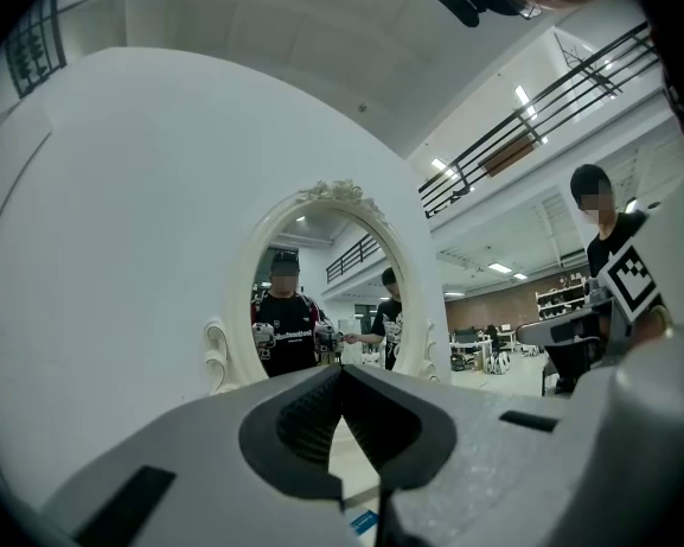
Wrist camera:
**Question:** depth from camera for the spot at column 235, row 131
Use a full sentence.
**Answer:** From where the picture was taken, the spot at column 235, row 131 is about 42.1 centimetres away.

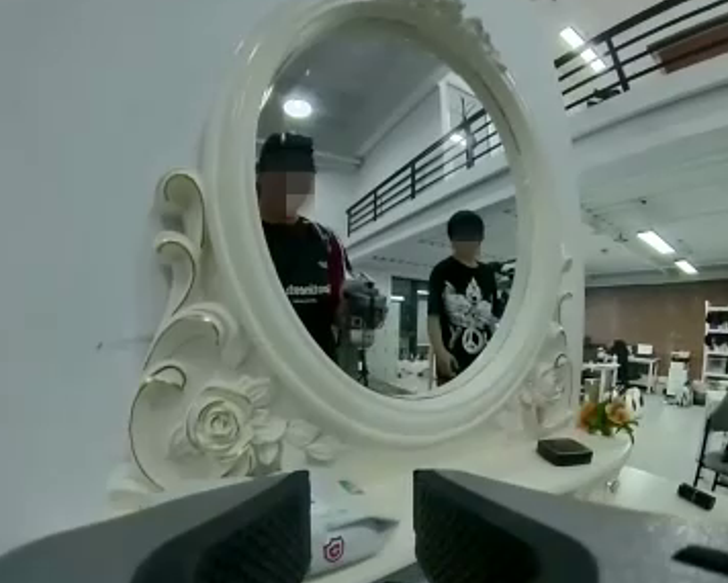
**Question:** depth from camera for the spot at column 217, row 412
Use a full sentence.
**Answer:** From where the picture was taken, the spot at column 217, row 412 is about 24.4 centimetres away.

